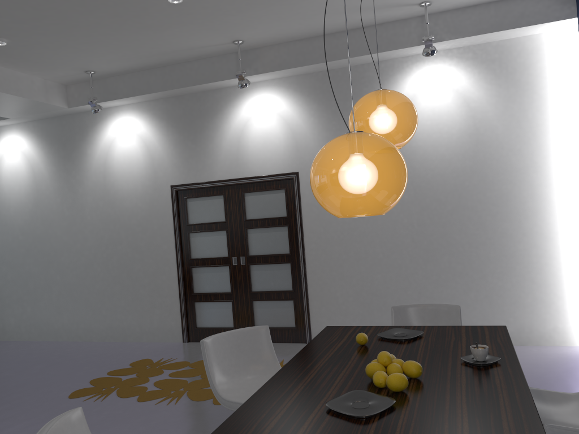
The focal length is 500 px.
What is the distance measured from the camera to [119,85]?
6.40m

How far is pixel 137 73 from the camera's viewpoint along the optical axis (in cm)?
631

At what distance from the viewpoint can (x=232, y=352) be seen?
131 inches

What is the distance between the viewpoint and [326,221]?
588 cm

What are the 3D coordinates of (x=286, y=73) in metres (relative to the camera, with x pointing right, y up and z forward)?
(-0.04, 1.67, 5.84)

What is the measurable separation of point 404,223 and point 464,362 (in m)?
3.29

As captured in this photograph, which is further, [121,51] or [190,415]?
[121,51]

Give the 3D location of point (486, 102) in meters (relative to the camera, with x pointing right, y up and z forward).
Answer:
(2.08, 1.21, 5.28)

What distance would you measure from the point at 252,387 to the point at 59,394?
8.63 ft

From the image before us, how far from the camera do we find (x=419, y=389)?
210 cm

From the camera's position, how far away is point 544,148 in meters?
5.12

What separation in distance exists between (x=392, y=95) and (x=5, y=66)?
5076mm

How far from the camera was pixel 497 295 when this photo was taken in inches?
209

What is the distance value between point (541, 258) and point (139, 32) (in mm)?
4693

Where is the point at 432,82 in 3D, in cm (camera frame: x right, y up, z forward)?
(155, 146, 546)

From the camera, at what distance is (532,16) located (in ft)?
15.9

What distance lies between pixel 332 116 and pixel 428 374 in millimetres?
4019

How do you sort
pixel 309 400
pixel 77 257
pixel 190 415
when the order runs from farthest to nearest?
pixel 77 257 > pixel 190 415 > pixel 309 400

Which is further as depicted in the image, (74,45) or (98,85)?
(98,85)

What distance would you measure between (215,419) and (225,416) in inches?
3.5

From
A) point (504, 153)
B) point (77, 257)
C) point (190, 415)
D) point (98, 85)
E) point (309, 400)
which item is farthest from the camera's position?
point (77, 257)

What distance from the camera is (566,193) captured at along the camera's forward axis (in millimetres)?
5069

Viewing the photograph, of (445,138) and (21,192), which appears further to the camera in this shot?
(21,192)
